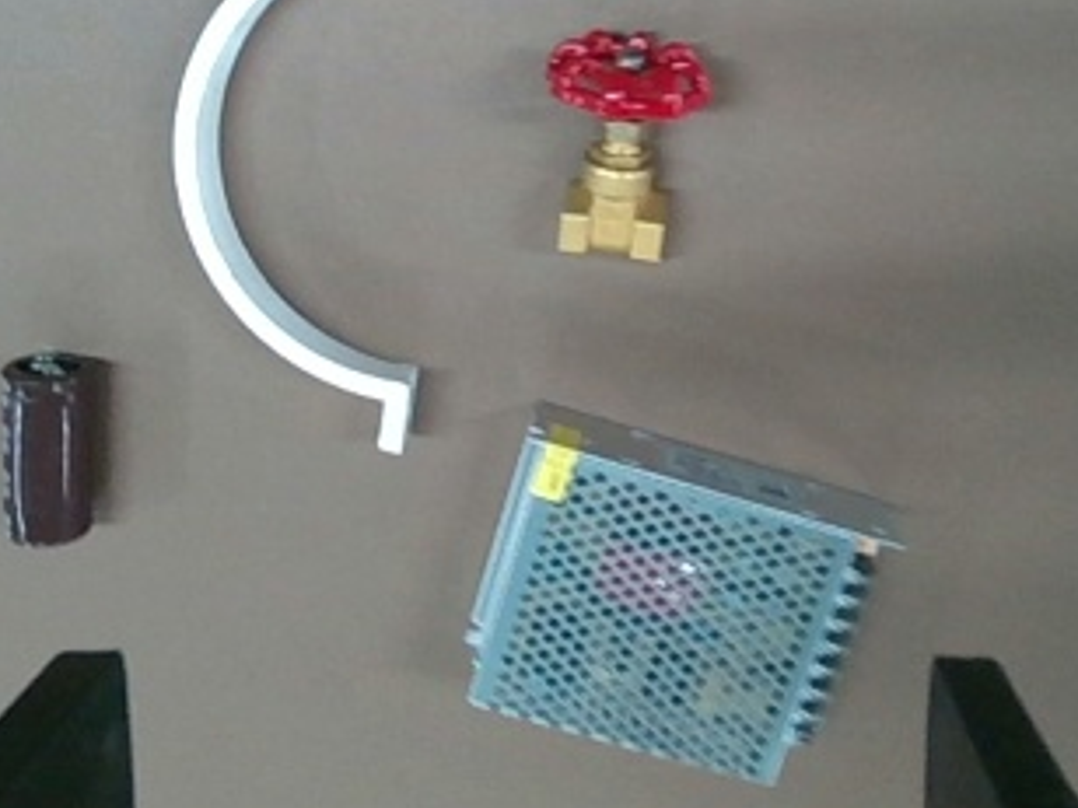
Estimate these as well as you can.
### So that the arms' paths don't cross, which object should the left-hand arm in the image handle, the capacitor or the red valve? Format: JSON
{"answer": "the capacitor"}

### If the photo is flipped horizontally, on which side of the capacitor would the red valve appear: right or left? Format: JSON
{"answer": "left"}

### Plotting raw top-origin pixel (x, y) centers on a standard y-up chart, which point sits nearer the chart's bottom, the capacitor or the red valve? Format: JSON
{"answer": "the red valve"}

### In a y-up frame laid over the photo, is the y component of the offset vector from the capacitor toward the red valve positive or negative? Format: JSON
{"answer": "positive"}

